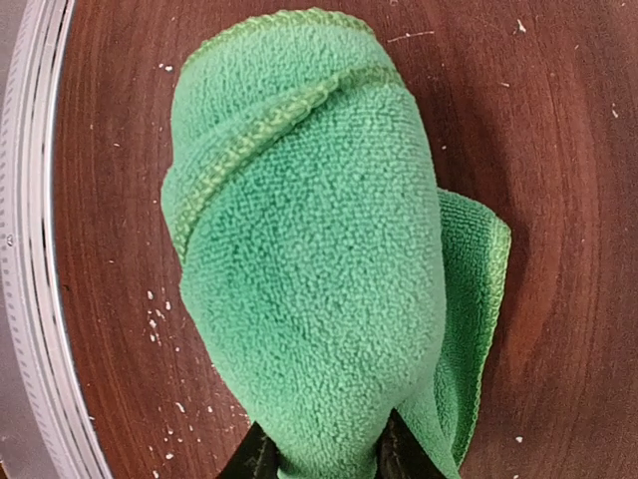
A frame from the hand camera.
point x=479, y=58 observed depth (mm): 102
distance camera to point x=513, y=122 (mm): 100
lens-to-point x=508, y=201 distance (mm): 102
depth at point x=37, y=315 (mm): 200
camera range to point x=520, y=72 (mm): 97
camera-to-point x=156, y=355 distance (mm): 155
point x=552, y=207 observed depth (mm): 97
